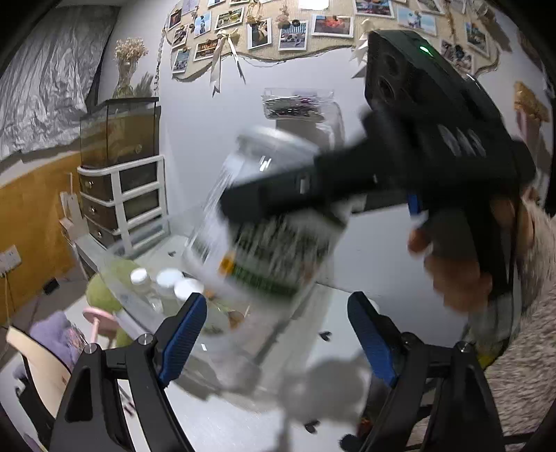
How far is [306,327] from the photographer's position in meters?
0.400

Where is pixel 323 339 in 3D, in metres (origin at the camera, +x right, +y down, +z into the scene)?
(0.091, 0.198, 0.374)

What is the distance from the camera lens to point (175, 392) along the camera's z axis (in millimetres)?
247

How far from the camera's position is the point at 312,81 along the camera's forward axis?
1.149ft

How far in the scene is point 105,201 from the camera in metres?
0.486

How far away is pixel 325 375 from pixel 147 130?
30.49 inches

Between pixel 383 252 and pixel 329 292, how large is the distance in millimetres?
160

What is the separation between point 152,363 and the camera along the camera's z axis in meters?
0.062

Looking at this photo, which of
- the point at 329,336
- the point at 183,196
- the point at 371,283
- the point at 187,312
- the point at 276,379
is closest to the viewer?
the point at 187,312

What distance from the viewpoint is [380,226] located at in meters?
0.405

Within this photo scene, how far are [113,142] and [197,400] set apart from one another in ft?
2.096

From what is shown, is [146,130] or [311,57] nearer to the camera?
[311,57]

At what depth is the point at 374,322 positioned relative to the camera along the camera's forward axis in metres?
0.086

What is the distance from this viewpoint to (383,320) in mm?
87

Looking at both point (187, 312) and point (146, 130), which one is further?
point (146, 130)

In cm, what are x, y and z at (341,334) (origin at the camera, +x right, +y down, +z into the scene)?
(13.2, 19.6, 38.6)

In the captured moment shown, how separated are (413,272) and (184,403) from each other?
0.520 m

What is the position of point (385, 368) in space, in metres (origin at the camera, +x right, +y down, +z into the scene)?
(0.044, 0.053, 0.066)

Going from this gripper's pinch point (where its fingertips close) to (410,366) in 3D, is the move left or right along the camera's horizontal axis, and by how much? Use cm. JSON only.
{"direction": "right", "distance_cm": 4.9}

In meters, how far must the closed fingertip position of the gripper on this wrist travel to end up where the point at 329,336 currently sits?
0.318

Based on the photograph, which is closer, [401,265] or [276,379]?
[276,379]

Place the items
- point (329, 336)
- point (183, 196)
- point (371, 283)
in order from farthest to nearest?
1. point (183, 196)
2. point (371, 283)
3. point (329, 336)

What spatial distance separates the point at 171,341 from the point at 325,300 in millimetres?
437

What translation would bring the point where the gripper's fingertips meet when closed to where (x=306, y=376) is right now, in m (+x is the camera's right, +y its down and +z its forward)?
(0.051, 0.200, 0.172)

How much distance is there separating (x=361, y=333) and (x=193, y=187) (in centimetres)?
60.1

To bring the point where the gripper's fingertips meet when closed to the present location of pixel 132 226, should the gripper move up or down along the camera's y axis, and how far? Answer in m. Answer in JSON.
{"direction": "up", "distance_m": 0.069}

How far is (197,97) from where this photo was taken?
455 millimetres
